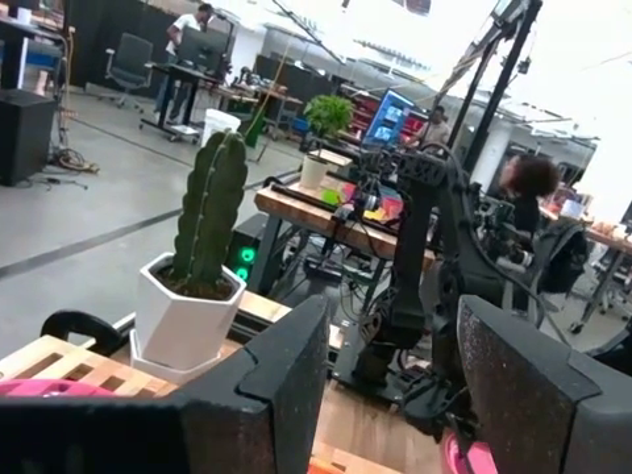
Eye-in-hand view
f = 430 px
greater camera distance (pixel <510, 340>, pixel <335, 393>): pixel <335, 393>
pixel <182, 127> distance from viewpoint: 235.5 inches
more distant of pixel <585, 374> / pixel <107, 184>: pixel <107, 184>
camera depth of pixel <105, 307>: 88.3 inches
depth reading for pixel <610, 391>: 2.2 inches
measured distance pixel <510, 340> to pixel <182, 127>: 250.5 inches
